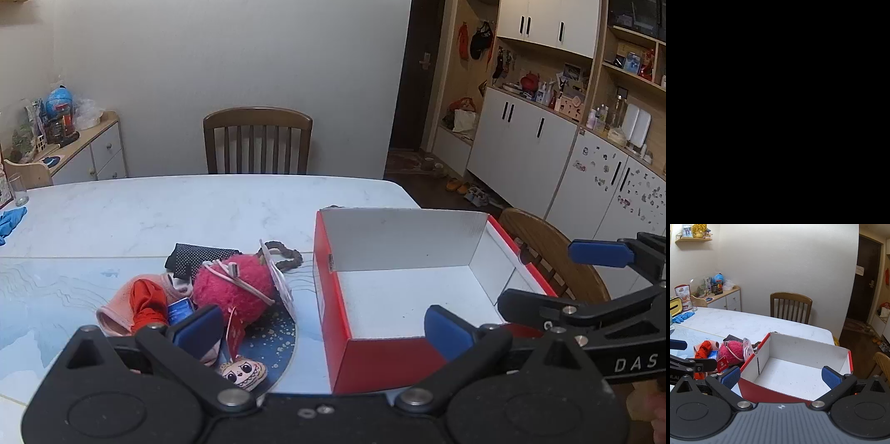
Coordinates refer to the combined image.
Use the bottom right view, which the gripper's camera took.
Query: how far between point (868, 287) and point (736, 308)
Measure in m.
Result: Roughly 2.891 m
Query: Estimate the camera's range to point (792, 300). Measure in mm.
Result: Roughly 1363 mm
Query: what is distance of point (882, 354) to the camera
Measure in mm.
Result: Roughly 492 mm
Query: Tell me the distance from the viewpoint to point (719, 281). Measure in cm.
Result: Roughly 133.8 cm
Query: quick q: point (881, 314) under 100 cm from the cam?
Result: No
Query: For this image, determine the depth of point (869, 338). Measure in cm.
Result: Roughly 213.3 cm
